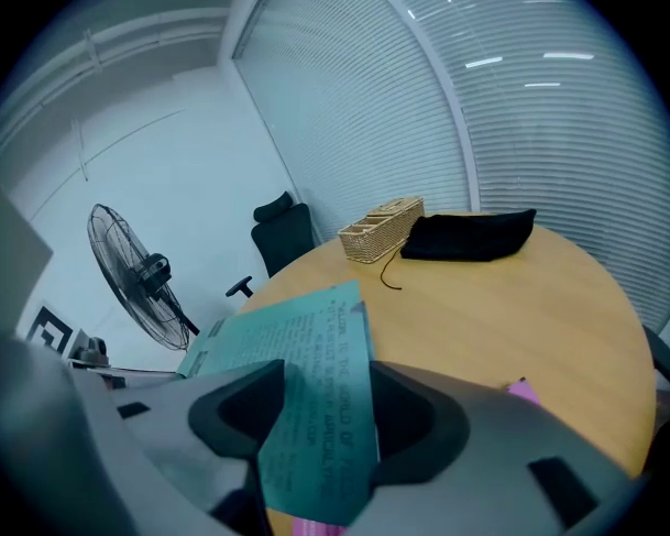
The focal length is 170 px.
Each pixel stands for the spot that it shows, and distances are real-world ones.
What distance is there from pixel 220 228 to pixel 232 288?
0.498 m

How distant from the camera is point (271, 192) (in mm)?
1166

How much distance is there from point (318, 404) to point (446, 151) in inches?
29.38

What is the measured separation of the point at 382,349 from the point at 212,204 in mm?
1352

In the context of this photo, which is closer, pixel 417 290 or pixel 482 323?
pixel 482 323

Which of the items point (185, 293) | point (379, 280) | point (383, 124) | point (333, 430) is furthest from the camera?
point (185, 293)

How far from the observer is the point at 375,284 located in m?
0.362

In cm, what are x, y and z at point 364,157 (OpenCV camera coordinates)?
(13.9, -51.0, 69.3)

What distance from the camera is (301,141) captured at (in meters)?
0.856

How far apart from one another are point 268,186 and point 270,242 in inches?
17.01

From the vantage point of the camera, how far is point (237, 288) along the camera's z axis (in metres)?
0.907

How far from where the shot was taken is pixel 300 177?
1.061m

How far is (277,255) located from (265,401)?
3.982 feet

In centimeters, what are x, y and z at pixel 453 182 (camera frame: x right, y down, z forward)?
(43.8, -32.1, 50.8)

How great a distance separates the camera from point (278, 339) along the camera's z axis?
0.118m

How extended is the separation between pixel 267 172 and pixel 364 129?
80.9 centimetres

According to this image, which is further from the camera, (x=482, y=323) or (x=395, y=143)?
(x=395, y=143)

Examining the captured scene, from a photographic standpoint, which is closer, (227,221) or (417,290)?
(417,290)

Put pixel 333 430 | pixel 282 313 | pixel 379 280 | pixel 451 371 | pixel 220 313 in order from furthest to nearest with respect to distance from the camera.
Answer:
pixel 220 313 → pixel 379 280 → pixel 451 371 → pixel 282 313 → pixel 333 430

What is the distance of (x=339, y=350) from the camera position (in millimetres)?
99

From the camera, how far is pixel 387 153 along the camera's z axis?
2.010 feet

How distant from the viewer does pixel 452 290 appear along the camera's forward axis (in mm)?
260

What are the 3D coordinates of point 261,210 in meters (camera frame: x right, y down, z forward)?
(-0.547, -0.432, 1.151)
